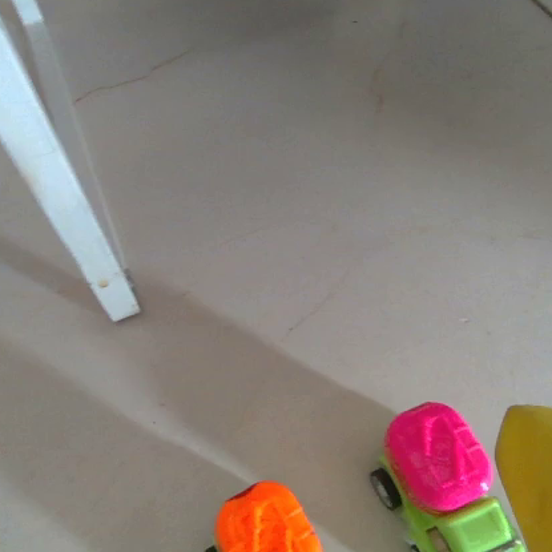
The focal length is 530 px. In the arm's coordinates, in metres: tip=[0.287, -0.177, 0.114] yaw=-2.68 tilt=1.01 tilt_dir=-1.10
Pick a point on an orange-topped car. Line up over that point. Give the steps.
Orange-topped car: at (266, 528)
Going straight down, the gripper lands at: (237, 485)
Gap right in the image ≈ 0.008 m
Gap up in the image ≈ -0.011 m
Image right, in the arm's axes = (cos(yaw), sin(yaw)) = (cos(-2.68), sin(-2.68)) = (-0.895, -0.445)
Image up, in the arm's axes = (-sin(yaw), cos(yaw)) = (0.445, -0.895)
Move = gap right * image right + gap up * image up = 0.008 * (-0.895, -0.445) + (-0.011) * (0.445, -0.895) = (-0.012, 0.006) m
Target = tip + move = (0.287, -0.177) + (-0.012, 0.006) = (0.275, -0.171) m
Length of the move = sqrt((-0.012)^2 + 0.006^2) = 0.013 m
Lined up before the move (within 0.02 m)? 0.013 < 0.02, so yes
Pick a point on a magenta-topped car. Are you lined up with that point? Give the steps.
Magenta-topped car: at (439, 459)
Going straight down, the gripper lands at: (237, 485)
Gap right in the image ≈ 0.059 m
Gap up in the image ≈ 0.006 m
Image right, in the arm's axes = (cos(yaw), sin(yaw)) = (cos(-2.68), sin(-2.68)) = (-0.895, -0.445)
Image up, in the arm's axes = (-sin(yaw), cos(yaw)) = (0.445, -0.895)
Move = gap right * image right + gap up * image up = 0.059 * (-0.895, -0.445) + 0.006 * (0.445, -0.895) = (-0.050, -0.032) m
Target = tip + move = (0.287, -0.177) + (-0.050, -0.032) = (0.237, -0.209) m
Length of the move = sqrt((-0.050)^2 + (-0.032)^2) = 0.059 m
Lined up (within 0.02 m)? 0.059 >= 0.02, so no
